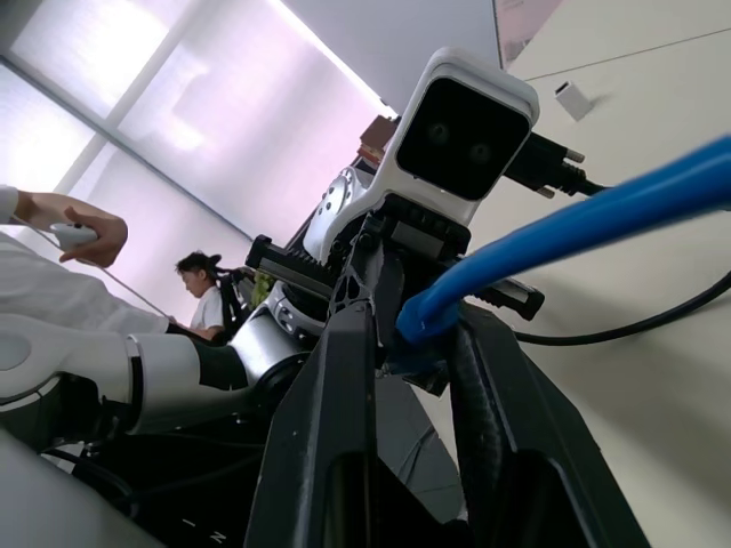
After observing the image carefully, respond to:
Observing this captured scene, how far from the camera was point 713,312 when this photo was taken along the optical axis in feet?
0.723

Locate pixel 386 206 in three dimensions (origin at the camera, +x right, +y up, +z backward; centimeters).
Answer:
(1.0, 2.5, -16.9)

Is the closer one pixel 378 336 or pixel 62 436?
pixel 378 336

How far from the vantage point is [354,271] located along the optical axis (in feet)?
0.509

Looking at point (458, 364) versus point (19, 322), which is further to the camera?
point (19, 322)

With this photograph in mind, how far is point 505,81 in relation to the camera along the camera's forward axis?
15.6 cm

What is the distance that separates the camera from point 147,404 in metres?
0.280

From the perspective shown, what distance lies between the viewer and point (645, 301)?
0.817 ft

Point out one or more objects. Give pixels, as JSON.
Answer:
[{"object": "person", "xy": [207, 298]}]

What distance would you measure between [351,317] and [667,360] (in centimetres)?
20.9

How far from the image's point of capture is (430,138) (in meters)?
0.164

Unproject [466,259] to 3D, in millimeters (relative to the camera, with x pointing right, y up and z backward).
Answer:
(16, 2, -70)

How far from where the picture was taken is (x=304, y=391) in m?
0.069

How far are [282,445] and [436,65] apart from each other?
5.37 inches

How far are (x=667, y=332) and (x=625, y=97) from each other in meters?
0.241

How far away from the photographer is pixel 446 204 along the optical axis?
17.8cm

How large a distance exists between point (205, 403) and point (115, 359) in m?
0.063

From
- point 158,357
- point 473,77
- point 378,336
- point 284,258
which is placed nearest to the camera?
point 378,336
